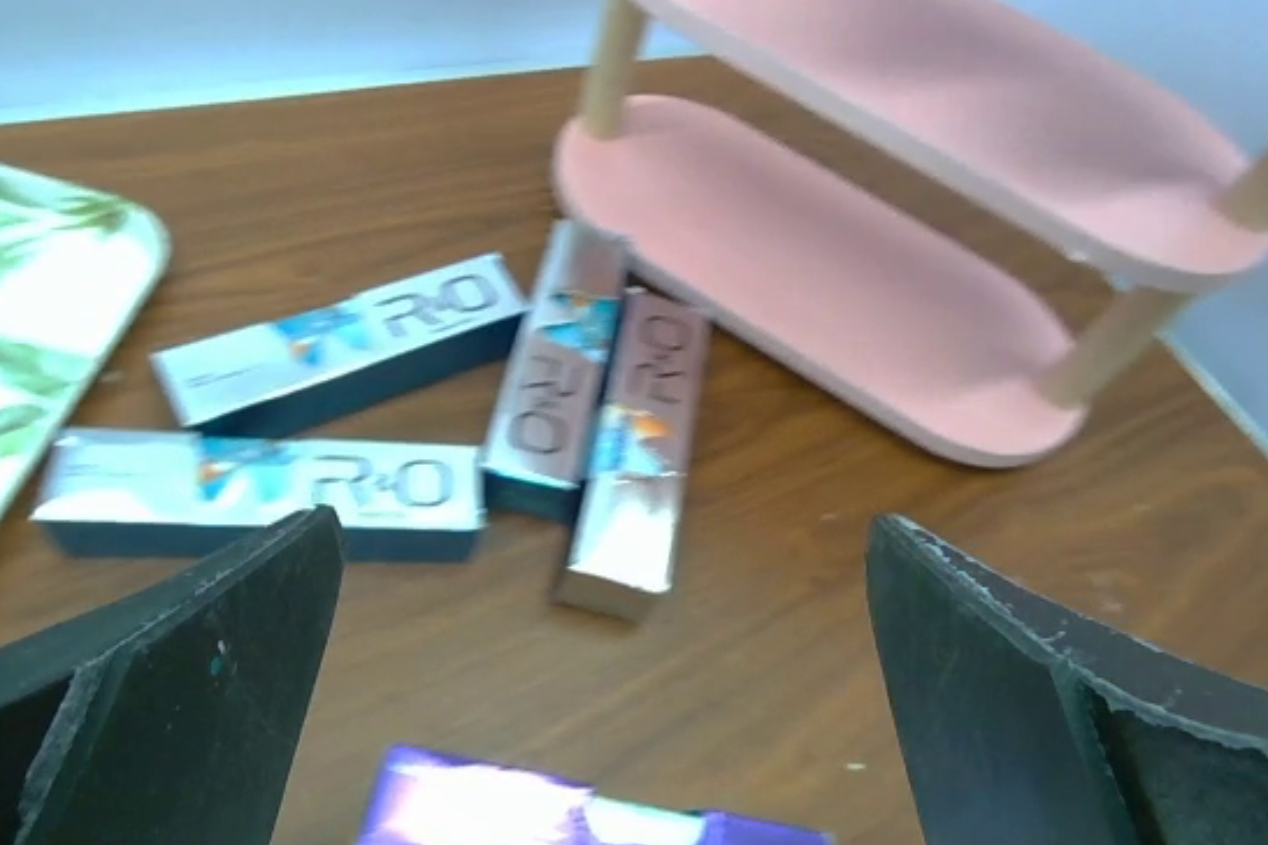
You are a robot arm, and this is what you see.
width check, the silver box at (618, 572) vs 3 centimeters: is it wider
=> Yes
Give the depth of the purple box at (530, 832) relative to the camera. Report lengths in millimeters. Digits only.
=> 350
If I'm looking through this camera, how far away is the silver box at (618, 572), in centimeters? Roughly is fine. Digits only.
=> 43
